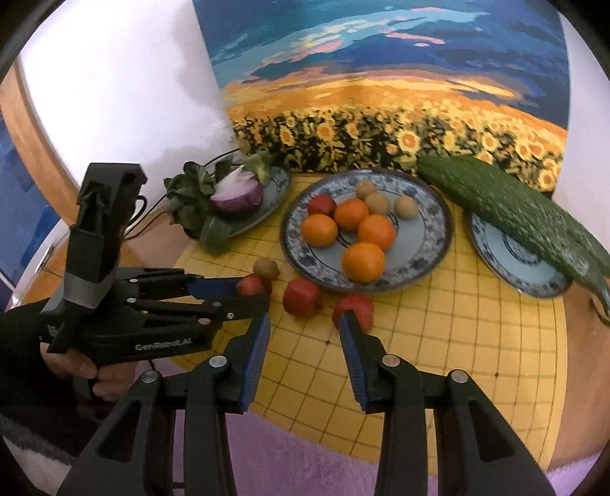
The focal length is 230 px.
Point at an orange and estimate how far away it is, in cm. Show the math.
Pixel: (363, 262)
Edge pixels: (341, 259), (384, 265)
Span in the image = √((384 - 341)² + (265 - 259)²) = 43 px
True span ≈ 3.4 cm
Distance from the camera = focal length · true span / span in the image = 230 · 3.4 / 43 = 18.2 cm
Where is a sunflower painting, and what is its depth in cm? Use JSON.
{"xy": [329, 85], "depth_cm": 23.0}
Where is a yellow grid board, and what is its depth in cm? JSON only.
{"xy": [460, 317], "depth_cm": 15.4}
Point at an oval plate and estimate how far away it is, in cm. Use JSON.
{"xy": [422, 242], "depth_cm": 20.2}
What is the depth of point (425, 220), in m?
0.216
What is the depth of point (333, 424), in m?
0.133
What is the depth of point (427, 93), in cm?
18.6
